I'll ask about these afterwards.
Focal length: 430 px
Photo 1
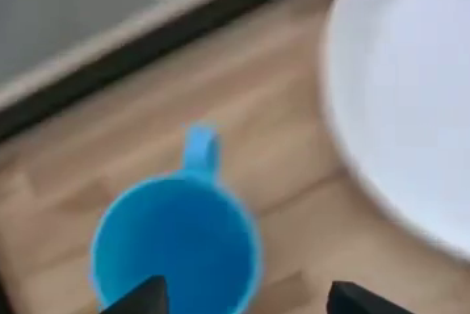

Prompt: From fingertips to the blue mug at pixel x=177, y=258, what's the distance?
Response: Estimated at 18.8cm.

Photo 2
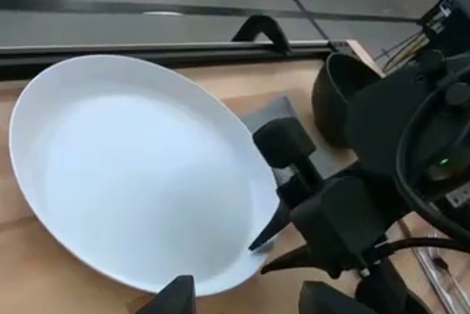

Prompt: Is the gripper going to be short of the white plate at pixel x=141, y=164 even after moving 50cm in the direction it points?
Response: nope

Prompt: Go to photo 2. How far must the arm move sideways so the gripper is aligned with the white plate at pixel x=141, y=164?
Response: 7.8cm left, more or less.

